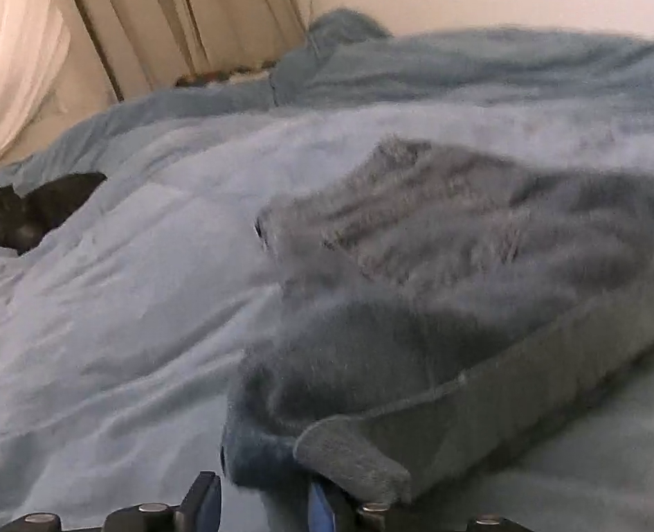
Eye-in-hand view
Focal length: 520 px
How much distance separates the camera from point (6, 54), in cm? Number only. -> 157.2
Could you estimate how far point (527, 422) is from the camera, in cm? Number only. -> 18.1
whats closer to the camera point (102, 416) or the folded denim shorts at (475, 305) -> folded denim shorts at (475, 305)
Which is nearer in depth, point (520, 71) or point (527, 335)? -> point (527, 335)
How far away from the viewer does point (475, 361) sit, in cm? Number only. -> 18.6
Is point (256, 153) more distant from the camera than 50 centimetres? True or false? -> True
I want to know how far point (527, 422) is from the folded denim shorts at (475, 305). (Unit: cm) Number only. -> 5.3
